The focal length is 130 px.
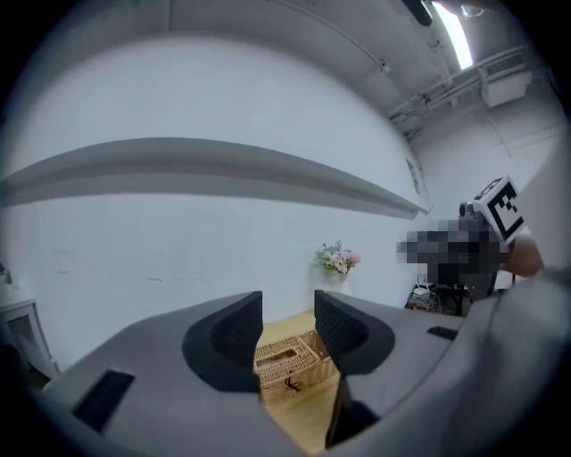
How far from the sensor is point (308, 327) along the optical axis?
49.8cm

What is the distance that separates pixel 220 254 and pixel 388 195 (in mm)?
1335

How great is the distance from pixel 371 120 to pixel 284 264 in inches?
69.05

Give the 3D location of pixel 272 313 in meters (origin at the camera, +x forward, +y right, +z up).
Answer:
(0.558, -0.072, -0.402)

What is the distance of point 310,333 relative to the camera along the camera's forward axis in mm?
360

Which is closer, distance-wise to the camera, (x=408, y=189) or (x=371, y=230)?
(x=371, y=230)

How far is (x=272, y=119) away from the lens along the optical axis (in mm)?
518

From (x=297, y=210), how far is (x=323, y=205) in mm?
187

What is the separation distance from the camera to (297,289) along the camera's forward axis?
0.632 metres

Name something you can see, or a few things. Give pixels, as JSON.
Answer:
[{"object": "small dark tie", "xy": [291, 384]}]

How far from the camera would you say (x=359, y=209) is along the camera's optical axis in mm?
949

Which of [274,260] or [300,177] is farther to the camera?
[300,177]

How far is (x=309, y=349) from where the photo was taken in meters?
0.277

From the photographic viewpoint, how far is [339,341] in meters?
0.069

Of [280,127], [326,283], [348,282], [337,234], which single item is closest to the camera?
[280,127]

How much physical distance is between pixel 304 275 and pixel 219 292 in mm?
404

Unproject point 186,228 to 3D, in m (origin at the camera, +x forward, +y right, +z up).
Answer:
(0.459, -0.404, -0.007)

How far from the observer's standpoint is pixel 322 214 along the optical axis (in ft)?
2.523
